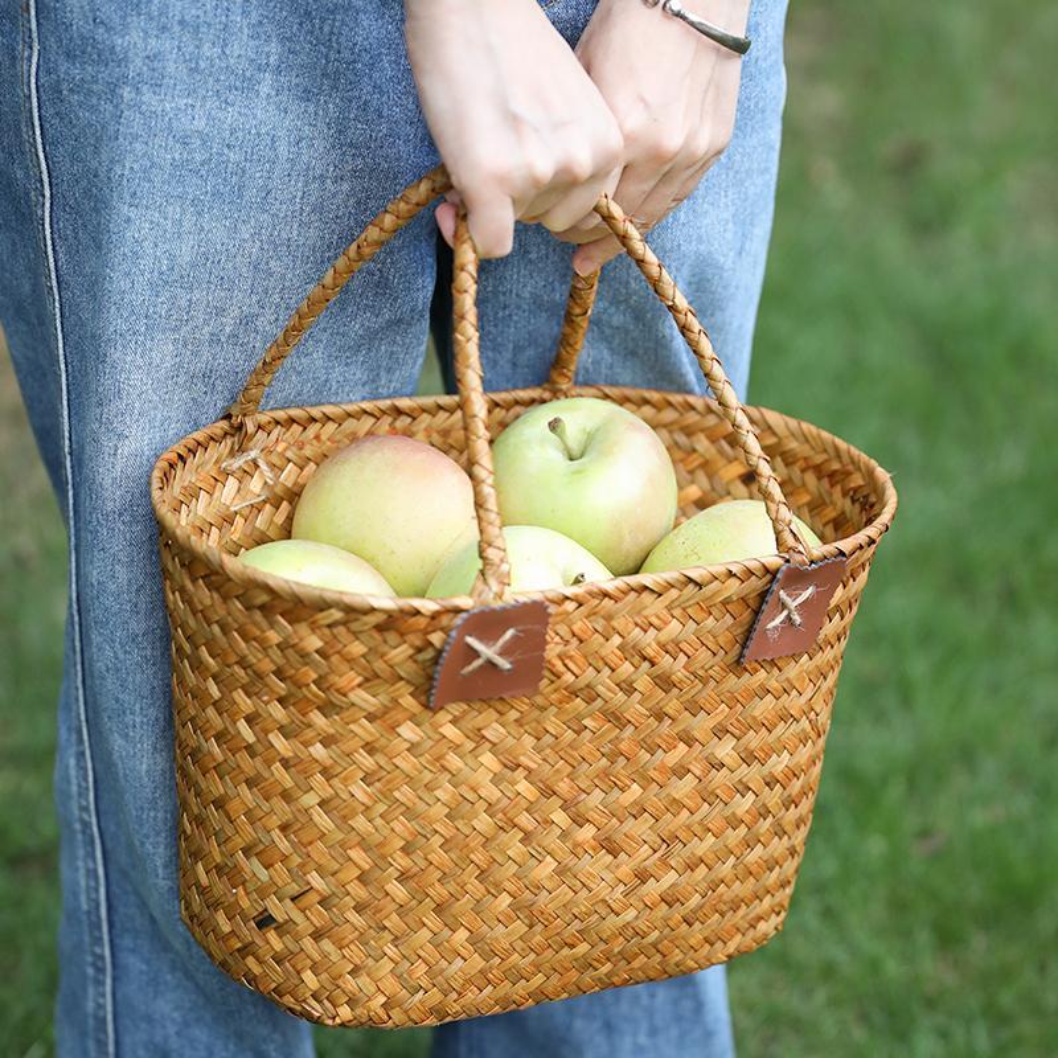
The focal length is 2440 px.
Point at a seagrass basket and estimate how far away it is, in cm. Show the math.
Location: (488, 766)
Edge pixels: (184, 858), (892, 508)
Span in the image = √((892 − 184)² + (858 − 508)²) = 790 px
True span ≈ 32.6 cm
Distance = focal length × true span ÷ span in the image = 2440 × 32.6 ÷ 790 = 100.7 cm
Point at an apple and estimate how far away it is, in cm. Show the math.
Location: (587, 478)
Edge pixels: (503, 431), (672, 524)
Span in the image = √((672 − 503)² + (524 − 431)²) = 193 px
True span ≈ 8.7 cm
Distance = focal length × true span ÷ span in the image = 2440 × 8.7 ÷ 193 = 110.0 cm
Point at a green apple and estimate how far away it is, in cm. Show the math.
Location: (389, 508)
Edge pixels: (304, 489), (475, 525)
Span in the image = √((475 − 304)² + (525 − 489)²) = 175 px
True span ≈ 7.7 cm
Distance = focal length × true span ÷ span in the image = 2440 × 7.7 ÷ 175 = 107.4 cm
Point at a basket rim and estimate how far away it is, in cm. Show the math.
Location: (468, 603)
Edge pixels: (151, 503), (892, 503)
Span in the image = 892 − 151 = 741 px
True span ≈ 30.2 cm
Distance = focal length × true span ÷ span in the image = 2440 × 30.2 ÷ 741 = 99.4 cm
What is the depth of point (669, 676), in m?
1.000
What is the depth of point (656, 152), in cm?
102.4
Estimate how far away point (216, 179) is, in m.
1.020
